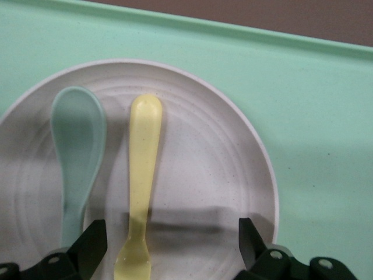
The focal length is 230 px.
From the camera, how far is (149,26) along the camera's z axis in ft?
0.53

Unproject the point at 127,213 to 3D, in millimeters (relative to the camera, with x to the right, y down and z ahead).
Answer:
(-44, 53, 165)

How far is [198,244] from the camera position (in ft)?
0.55

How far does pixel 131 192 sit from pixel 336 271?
0.12 metres

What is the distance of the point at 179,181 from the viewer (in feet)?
0.55

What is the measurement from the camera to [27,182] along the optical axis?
15.7 centimetres

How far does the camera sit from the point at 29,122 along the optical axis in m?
0.15

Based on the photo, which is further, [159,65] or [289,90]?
[289,90]

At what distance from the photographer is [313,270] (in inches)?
3.74

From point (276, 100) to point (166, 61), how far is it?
0.08m

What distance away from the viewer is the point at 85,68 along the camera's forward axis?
13.8 centimetres

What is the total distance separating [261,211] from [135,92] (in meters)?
0.12

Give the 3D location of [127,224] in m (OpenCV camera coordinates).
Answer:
(-0.044, 0.061, 0.164)

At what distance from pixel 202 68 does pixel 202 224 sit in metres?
0.11

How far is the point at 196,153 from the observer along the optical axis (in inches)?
6.50
